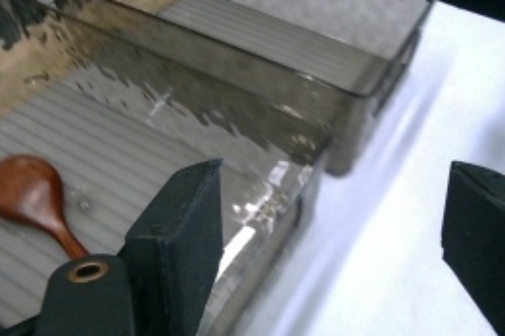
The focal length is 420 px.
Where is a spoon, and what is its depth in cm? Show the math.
Pixel: (22, 183)
Edges: (30, 223), (58, 175)
Apparent span = √((58 − 30)² + (223 − 175)²) = 56 px
True span ≈ 3.4 cm
Depth = focal length × true span ÷ apparent span = 420 × 3.4 ÷ 56 = 25.5 cm
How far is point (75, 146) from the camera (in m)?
0.291
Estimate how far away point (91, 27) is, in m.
0.263
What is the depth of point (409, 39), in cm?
28.9
